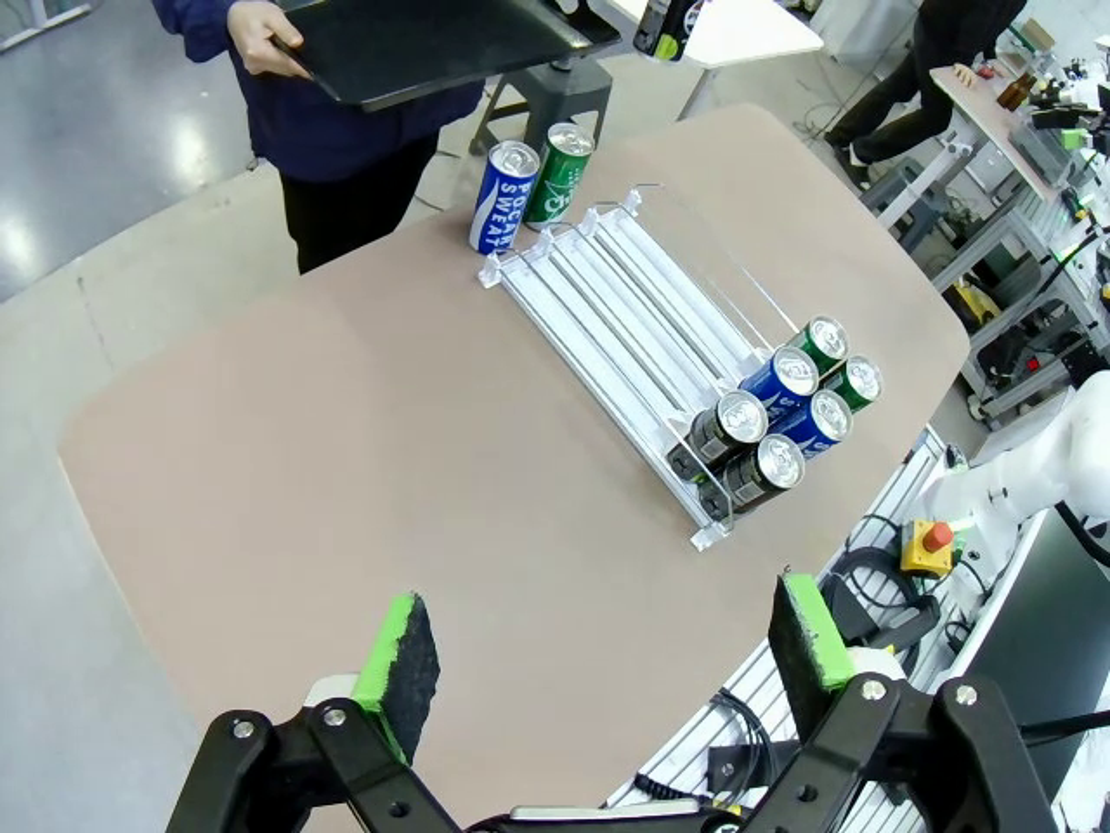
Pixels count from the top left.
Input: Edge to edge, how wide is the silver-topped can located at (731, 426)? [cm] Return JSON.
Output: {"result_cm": 4.8}
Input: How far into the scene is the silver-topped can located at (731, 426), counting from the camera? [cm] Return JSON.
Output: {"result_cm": 54.0}
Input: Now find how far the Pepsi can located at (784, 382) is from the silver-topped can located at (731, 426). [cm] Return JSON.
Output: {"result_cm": 7.2}
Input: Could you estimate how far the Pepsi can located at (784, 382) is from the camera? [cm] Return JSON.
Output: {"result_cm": 55.4}
